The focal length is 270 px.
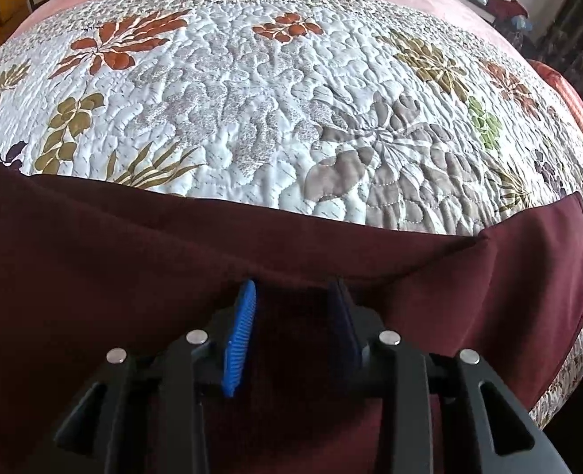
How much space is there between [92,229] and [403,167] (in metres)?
0.194

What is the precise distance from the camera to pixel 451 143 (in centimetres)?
19.4

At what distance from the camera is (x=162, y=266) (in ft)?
0.366

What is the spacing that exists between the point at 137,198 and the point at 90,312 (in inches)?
2.50

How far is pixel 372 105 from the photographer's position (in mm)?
191

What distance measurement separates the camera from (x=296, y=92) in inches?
7.17

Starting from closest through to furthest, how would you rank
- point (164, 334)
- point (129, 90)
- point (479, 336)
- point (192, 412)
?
point (192, 412) < point (164, 334) < point (479, 336) < point (129, 90)

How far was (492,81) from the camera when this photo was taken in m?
0.281

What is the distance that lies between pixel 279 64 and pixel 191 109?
0.087m

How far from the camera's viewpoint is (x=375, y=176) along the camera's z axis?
6.48 inches

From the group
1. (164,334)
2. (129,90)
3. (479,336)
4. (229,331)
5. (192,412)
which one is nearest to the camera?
(192,412)

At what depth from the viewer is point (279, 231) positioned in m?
0.131

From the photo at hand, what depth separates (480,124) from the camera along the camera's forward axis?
0.218m

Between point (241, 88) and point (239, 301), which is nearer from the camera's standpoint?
point (239, 301)

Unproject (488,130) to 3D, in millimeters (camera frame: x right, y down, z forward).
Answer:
(211, -111, 218)

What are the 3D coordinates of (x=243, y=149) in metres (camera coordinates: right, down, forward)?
(-0.029, -0.052, 0.155)

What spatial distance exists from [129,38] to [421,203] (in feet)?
1.040

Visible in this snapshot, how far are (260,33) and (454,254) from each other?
0.256 metres

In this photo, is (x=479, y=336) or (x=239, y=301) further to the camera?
(x=479, y=336)

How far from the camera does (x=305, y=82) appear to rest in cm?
18.8

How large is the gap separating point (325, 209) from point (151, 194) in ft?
0.312

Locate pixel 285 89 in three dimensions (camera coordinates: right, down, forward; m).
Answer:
(-0.005, -0.109, 0.181)

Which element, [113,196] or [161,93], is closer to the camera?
[113,196]
